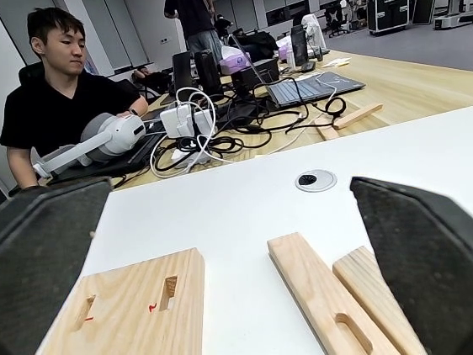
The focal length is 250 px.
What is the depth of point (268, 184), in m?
0.40
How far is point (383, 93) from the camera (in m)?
0.63
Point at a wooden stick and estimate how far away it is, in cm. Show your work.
Pixel: (345, 330)
Edge pixels: (308, 318), (344, 288)
Size in the image = √((344 − 308)² + (318 − 288)²) = 47 px
Actual size ≈ 3.6 cm
Distance = focal length × actual size / size in the image = 250 × 3.6 / 47 = 19.1 cm
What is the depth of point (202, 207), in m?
0.39
